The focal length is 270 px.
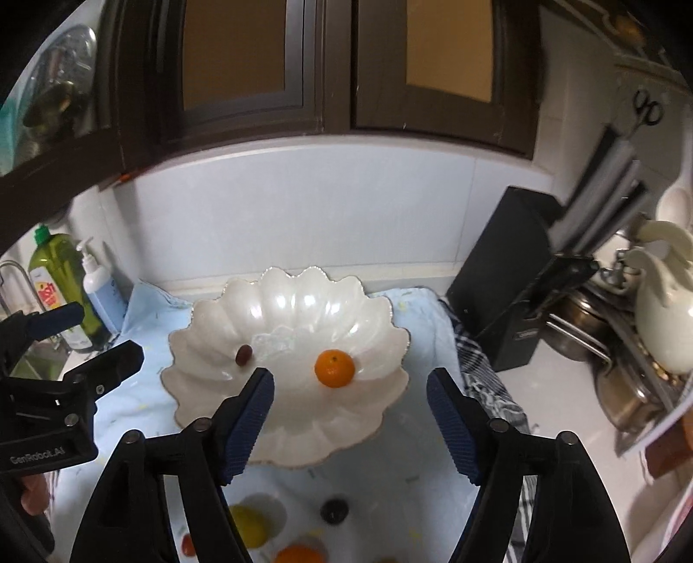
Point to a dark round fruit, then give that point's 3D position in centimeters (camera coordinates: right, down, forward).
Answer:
[335, 510], at (-1.4, 19.0, 18.3)

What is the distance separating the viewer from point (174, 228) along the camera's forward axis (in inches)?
13.04

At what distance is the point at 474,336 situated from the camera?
35.7 cm

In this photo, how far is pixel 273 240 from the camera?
0.376 metres

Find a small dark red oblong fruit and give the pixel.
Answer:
(244, 355)

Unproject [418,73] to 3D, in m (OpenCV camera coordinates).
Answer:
(0.106, -0.347, 0.295)

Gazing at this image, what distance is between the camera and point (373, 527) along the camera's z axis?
18.1 cm

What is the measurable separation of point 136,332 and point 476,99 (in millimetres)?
710

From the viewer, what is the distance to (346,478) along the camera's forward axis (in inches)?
8.78

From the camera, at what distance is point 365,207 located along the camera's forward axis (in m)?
0.362

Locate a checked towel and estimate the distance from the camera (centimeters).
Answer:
[490,386], 30.4 centimeters

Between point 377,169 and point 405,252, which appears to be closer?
point 377,169

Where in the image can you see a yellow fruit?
(249, 526)

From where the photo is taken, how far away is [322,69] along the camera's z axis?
28.2 centimetres

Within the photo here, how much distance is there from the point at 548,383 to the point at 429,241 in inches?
11.75

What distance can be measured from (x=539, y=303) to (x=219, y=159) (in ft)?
1.416

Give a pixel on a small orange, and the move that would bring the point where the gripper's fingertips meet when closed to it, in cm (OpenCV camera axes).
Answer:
(335,368), offset (-1.8, 4.3, 16.4)

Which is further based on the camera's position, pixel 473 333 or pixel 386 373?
pixel 473 333

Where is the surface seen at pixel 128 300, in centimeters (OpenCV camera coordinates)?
(-41.2, 0.5, 37.1)

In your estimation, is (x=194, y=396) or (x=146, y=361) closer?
(x=194, y=396)

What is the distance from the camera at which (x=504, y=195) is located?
0.257 m

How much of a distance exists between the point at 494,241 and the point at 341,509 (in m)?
0.337
